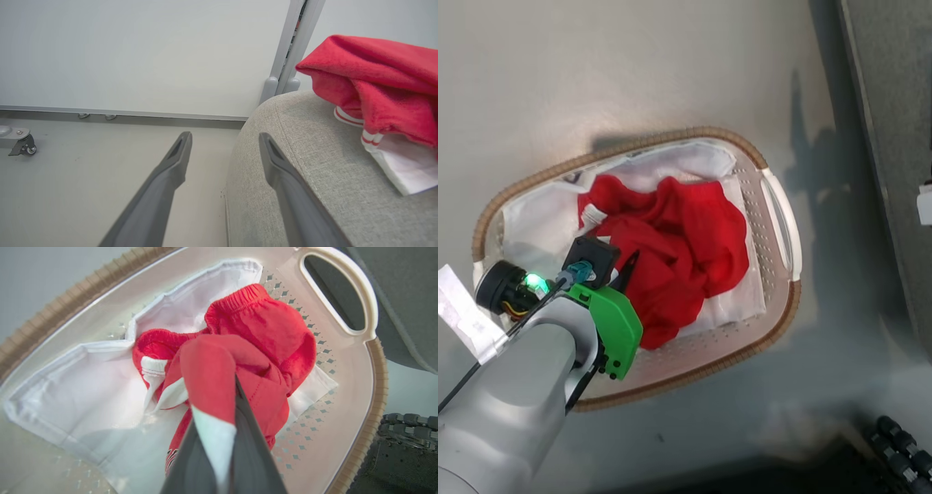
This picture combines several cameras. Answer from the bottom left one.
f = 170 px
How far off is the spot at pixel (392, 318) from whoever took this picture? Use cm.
About 22.8cm

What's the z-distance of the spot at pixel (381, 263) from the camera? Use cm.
About 20.0cm

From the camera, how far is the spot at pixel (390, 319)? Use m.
About 0.230m

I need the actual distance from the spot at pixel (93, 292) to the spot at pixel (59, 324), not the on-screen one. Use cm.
About 3.1cm

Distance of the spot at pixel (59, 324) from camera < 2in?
No

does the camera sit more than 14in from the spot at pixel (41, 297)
No

